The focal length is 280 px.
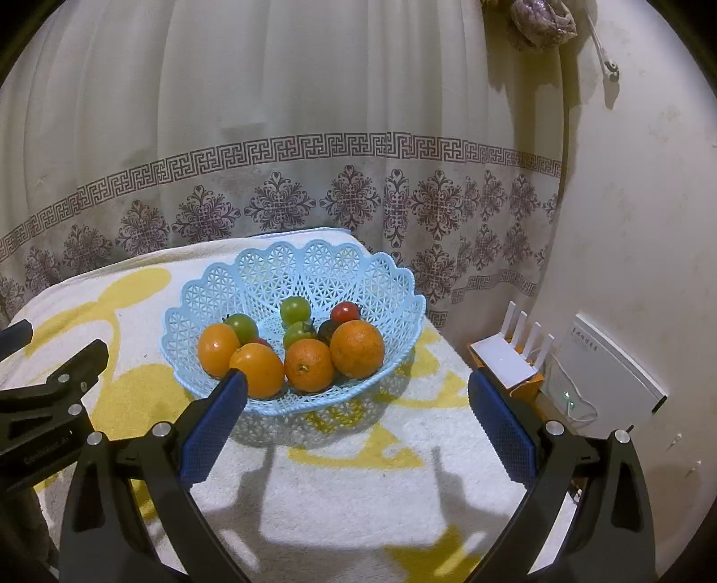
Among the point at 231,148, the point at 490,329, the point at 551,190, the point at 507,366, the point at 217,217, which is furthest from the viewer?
the point at 490,329

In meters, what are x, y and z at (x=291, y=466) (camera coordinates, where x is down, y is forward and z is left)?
(0.107, 0.144, 0.040)

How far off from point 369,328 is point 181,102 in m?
0.528

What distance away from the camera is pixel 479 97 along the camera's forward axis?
1.591 ft

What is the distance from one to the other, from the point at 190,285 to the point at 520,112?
86.4 cm

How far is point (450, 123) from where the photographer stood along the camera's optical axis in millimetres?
437

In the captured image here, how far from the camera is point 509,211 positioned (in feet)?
2.359

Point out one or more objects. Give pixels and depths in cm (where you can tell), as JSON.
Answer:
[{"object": "small red fruit", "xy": [262, 342]}, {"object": "blue basket", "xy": [287, 268], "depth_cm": 30.2}, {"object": "dark fruit", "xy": [326, 329]}, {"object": "oranges", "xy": [257, 369], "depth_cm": 17.2}, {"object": "white box", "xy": [601, 354]}]

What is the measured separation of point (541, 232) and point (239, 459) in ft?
2.926

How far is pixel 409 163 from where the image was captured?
1.564 feet

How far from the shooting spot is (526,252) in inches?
29.83

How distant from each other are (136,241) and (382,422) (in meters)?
0.596

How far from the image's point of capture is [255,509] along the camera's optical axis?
116 mm

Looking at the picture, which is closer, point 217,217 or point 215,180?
point 215,180

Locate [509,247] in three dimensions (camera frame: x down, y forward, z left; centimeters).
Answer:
(-15.1, 78.4, -49.9)

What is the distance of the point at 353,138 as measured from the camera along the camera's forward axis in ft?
1.617

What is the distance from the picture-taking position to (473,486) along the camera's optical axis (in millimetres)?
126

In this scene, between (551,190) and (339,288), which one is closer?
(339,288)
